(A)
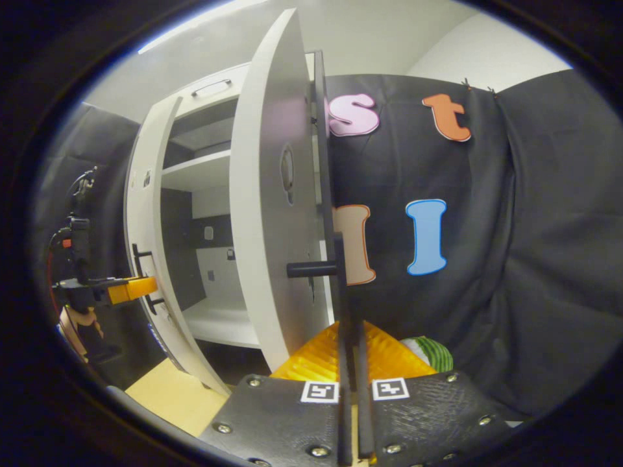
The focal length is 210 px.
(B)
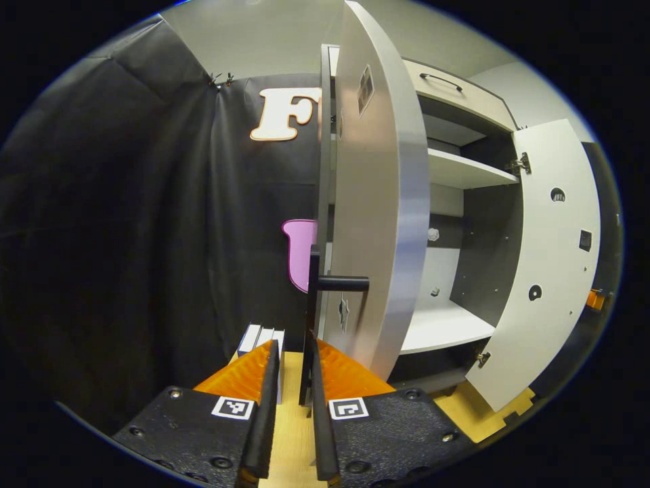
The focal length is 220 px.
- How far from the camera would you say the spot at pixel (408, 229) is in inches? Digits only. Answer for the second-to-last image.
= 25.8
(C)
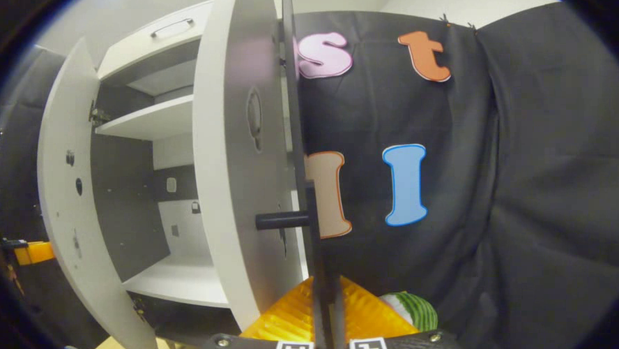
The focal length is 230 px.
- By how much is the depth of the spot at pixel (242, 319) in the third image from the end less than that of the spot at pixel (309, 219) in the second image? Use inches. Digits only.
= 9.9
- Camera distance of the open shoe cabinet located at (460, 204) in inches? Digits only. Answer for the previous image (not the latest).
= 25.1
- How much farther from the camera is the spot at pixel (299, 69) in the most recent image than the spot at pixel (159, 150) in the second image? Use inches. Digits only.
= 10.6
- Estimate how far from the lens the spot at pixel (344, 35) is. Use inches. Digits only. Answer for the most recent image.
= 26.8
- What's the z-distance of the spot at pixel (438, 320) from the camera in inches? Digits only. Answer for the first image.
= 26.7
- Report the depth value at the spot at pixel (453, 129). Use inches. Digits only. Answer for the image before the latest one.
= 18.5
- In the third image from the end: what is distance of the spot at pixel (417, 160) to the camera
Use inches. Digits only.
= 24.8
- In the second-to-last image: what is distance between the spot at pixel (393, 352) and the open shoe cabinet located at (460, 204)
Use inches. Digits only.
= 28.5
